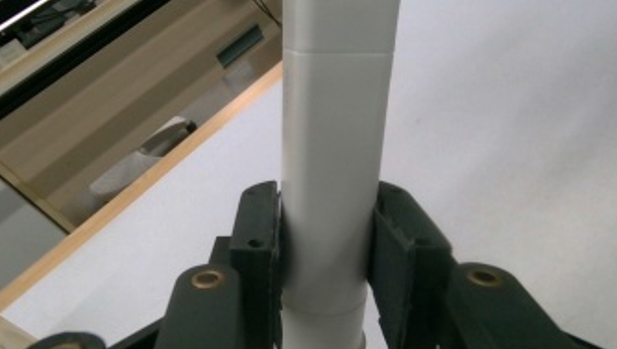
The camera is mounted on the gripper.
The distance from the camera to the white tube @ [337, 156] is 8.5 cm.
The straight-line distance between the point at [350, 43] and the white tube @ [337, 156] is 2.2 cm.
Of the point at [390, 102] and the point at [350, 43], the camera is farther from the point at [390, 102].
Measured in 3D, the distance from the point at [178, 154] to the point at [508, 67] is 35.5 cm.
Relative to the camera, the point at [390, 324] sits at a depth of 8.3 cm.
